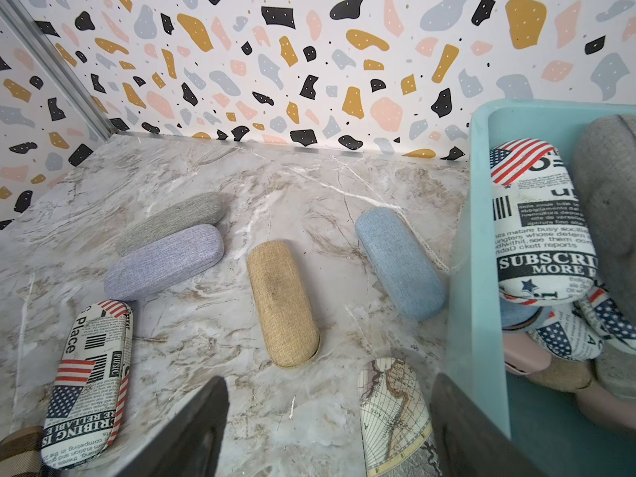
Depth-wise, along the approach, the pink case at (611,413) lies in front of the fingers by 7.2cm.
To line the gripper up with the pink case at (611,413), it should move 22.5cm right and 12.5cm down.
